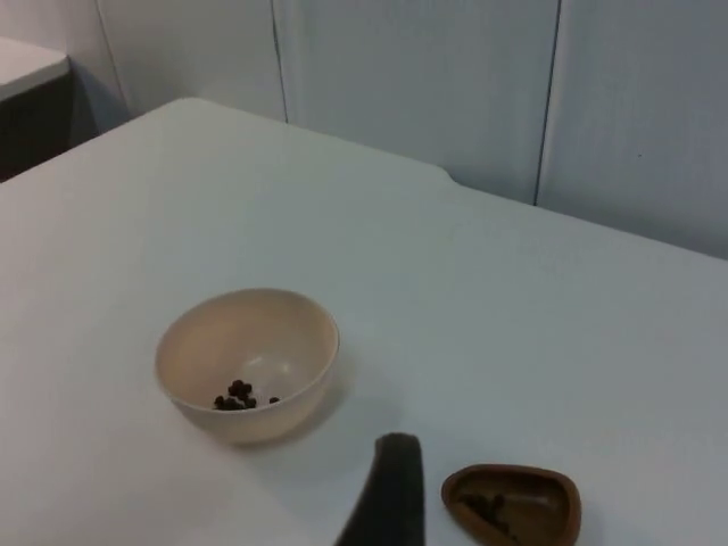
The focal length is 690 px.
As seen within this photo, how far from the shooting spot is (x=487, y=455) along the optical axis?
53.3 cm

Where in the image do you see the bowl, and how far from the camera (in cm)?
[255, 334], 61.2 cm

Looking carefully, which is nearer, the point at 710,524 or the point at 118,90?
the point at 710,524

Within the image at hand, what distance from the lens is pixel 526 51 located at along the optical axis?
2.464 ft

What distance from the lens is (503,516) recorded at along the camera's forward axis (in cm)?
48.4

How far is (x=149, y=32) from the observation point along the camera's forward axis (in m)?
1.087

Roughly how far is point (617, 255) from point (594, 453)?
276mm

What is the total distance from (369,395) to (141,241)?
360mm

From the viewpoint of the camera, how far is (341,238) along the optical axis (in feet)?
2.572

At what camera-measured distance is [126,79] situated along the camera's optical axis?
1.188 metres

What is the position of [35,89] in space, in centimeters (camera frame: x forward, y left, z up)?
(122.4, 57.1, 35.6)

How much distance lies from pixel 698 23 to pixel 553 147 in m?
0.197

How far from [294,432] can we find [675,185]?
0.482m

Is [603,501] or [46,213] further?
[46,213]

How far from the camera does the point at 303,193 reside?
2.842ft

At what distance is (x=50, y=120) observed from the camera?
50.26 inches

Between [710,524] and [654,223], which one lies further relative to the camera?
[654,223]

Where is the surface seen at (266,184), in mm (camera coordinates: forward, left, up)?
(888, 123, 139)
